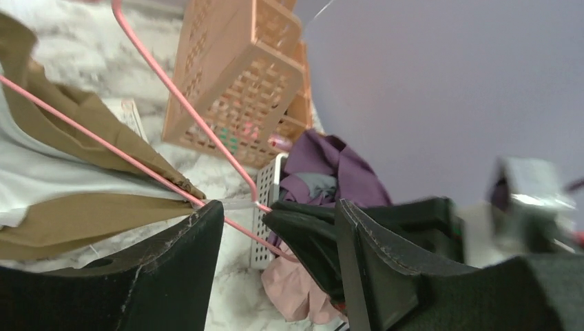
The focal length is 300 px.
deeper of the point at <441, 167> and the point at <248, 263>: the point at <441, 167>
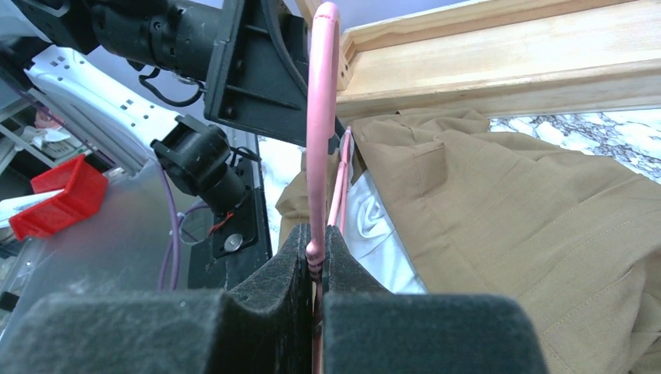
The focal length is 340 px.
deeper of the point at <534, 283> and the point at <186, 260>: the point at <186, 260>
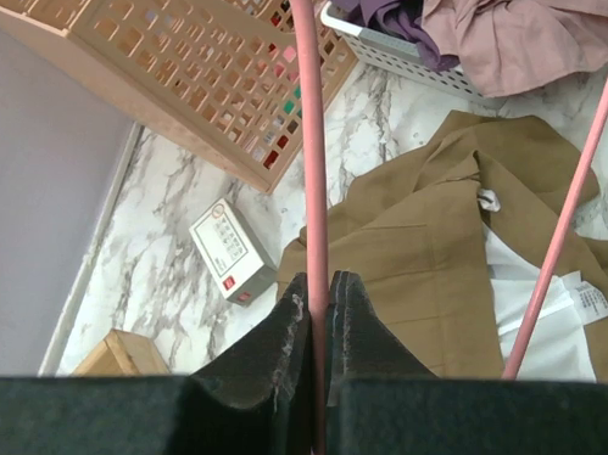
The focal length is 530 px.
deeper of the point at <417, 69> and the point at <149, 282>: the point at <149, 282>
